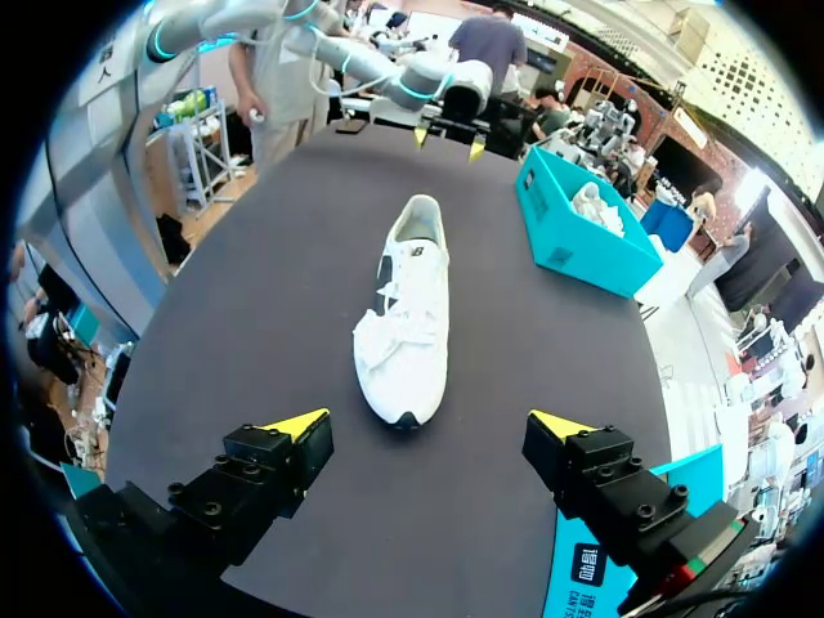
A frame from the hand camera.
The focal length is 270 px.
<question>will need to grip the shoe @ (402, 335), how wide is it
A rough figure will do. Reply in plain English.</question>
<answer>Roughly 9 cm.</answer>
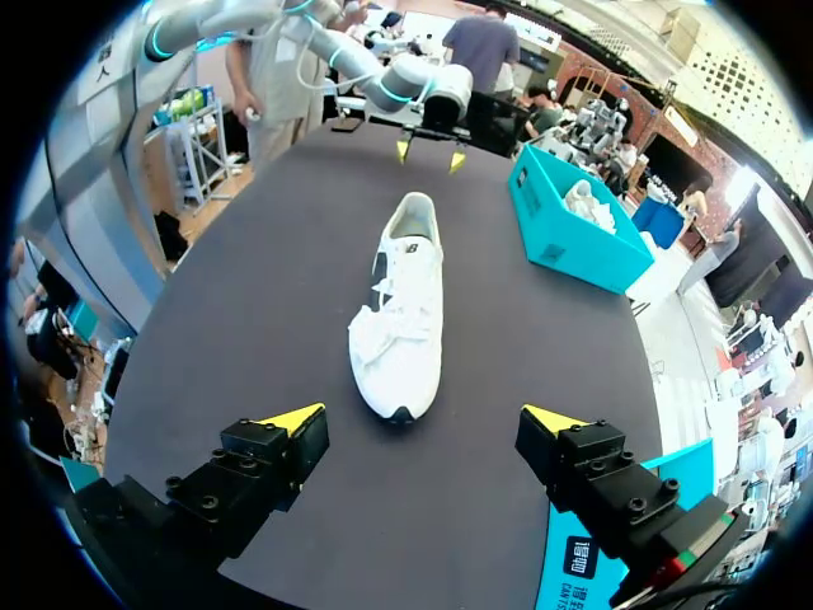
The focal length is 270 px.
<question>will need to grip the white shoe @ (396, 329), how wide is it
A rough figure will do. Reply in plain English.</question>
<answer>Roughly 9 cm.</answer>
